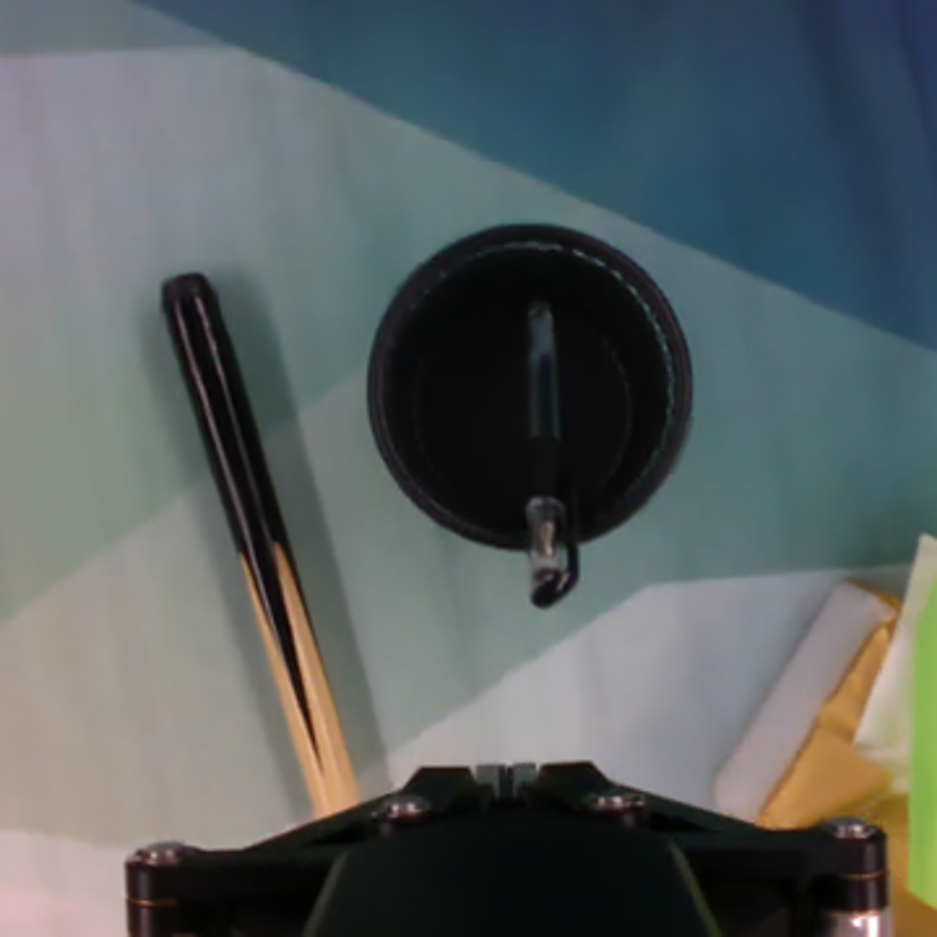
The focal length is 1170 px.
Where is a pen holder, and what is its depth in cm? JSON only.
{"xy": [532, 355], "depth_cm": 39.3}
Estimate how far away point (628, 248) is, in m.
0.420
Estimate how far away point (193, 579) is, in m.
0.417
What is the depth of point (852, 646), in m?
0.378
